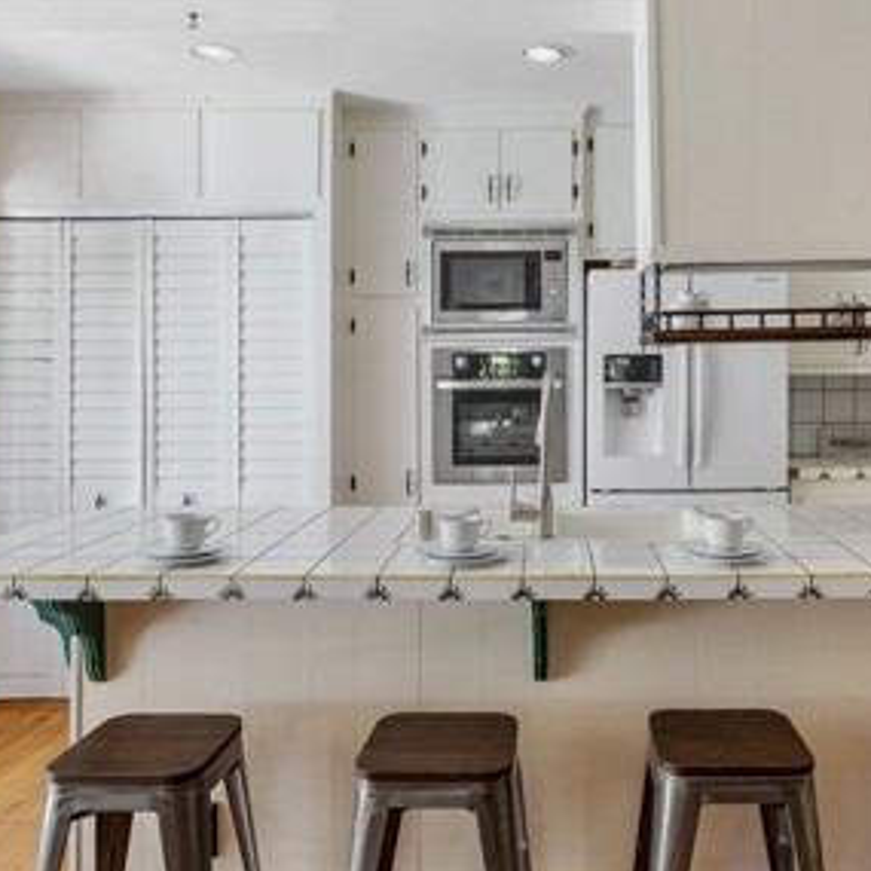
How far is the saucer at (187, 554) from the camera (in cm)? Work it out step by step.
Opposite edges: (147, 556), (219, 549)
True span ~ 15.4 cm
Span in the image = sqrt((219 - 147)**2 + (556 - 549)**2) = 72 px
Focal length ~ 1010 px
Depth = focal length * true span / span in the image = 1010 * 15.4 / 72 = 216.0 cm
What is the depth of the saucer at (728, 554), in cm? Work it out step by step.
Opposite edges: (683, 551), (765, 555)
True span ~ 17.3 cm
Span in the image = sqrt((765 - 683)**2 + (555 - 551)**2) = 82 px
Depth = focal length * true span / span in the image = 1010 * 17.3 / 82 = 213.1 cm
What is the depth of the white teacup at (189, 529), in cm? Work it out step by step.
Opposite edges: (160, 525), (218, 525)
True span ~ 12.5 cm
Span in the image = 218 - 160 = 58 px
Depth = focal length * true span / span in the image = 1010 * 12.5 / 58 = 217.7 cm
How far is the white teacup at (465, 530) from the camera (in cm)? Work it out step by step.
Opposite edges: (433, 532), (490, 532)
True span ~ 12.1 cm
Span in the image = 490 - 433 = 57 px
Depth = focal length * true span / span in the image = 1010 * 12.1 / 57 = 214.4 cm
